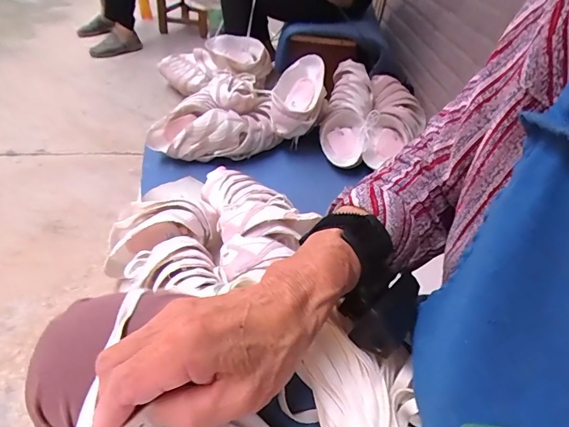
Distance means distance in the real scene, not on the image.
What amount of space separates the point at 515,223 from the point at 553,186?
2.6 cm

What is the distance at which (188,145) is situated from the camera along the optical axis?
123.8 cm

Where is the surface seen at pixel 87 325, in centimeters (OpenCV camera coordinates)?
(-14.2, 8.0, 29.3)

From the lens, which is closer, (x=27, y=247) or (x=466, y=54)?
(x=27, y=247)

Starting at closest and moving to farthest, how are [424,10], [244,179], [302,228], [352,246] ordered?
1. [352,246]
2. [302,228]
3. [244,179]
4. [424,10]

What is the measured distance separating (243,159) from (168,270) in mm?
623

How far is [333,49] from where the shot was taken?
1.493 meters

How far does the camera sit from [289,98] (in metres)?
1.310

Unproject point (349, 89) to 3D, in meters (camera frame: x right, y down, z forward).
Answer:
(0.221, -0.421, 1.380)

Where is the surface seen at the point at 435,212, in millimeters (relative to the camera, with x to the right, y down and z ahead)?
(119, -1, 319)

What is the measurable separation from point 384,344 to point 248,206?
614 mm

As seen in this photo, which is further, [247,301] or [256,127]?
[256,127]

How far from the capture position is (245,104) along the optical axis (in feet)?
4.382

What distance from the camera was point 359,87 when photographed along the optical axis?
4.579ft

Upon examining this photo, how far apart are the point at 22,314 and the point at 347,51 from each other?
4.238 ft

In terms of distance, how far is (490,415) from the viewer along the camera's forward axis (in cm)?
19.2

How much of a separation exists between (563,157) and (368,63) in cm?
139.1

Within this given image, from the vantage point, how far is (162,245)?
85.2 cm

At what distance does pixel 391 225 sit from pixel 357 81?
1.220 metres

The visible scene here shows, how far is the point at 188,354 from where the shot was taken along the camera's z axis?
0.193 m

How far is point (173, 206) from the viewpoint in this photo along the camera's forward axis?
921 mm

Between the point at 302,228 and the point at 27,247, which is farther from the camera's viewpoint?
the point at 27,247

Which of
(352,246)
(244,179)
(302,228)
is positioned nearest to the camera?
(352,246)
